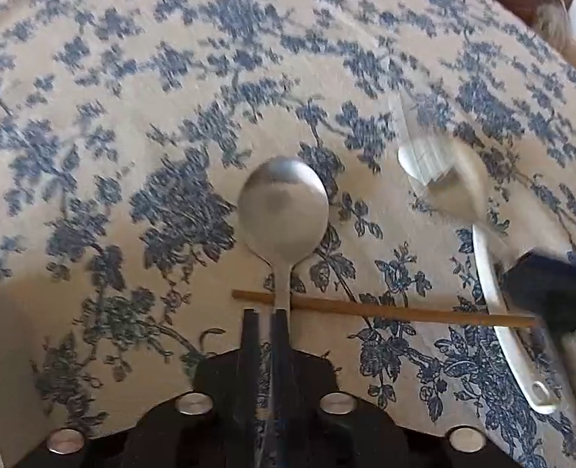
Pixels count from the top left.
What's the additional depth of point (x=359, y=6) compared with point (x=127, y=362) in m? 0.175
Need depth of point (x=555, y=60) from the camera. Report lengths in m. 0.345
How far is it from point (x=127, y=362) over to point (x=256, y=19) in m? 0.270
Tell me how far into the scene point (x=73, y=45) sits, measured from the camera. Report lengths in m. 0.265
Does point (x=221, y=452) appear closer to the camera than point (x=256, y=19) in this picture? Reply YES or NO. YES
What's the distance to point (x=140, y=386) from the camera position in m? 0.153
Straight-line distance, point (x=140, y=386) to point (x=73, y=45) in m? 0.259
